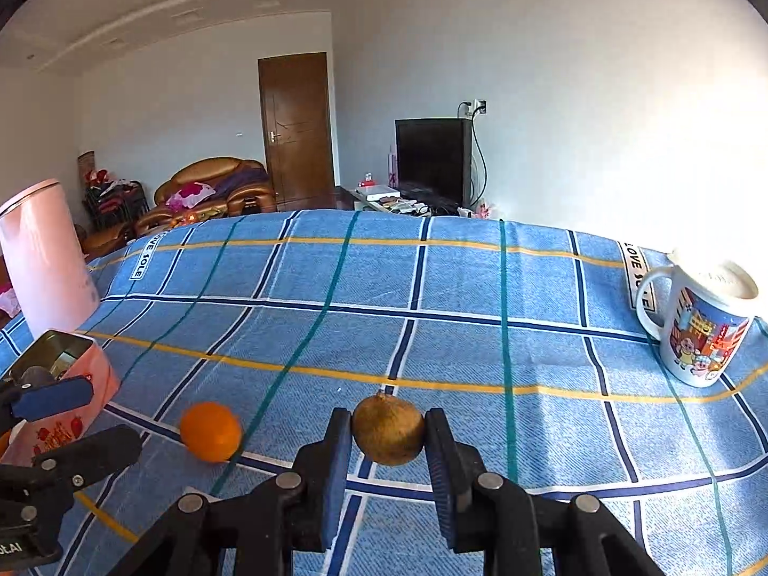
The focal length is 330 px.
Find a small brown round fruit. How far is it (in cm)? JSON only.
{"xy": [388, 431], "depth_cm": 10.6}
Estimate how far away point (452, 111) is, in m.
1.50
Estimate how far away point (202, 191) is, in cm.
279.4
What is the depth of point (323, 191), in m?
4.16
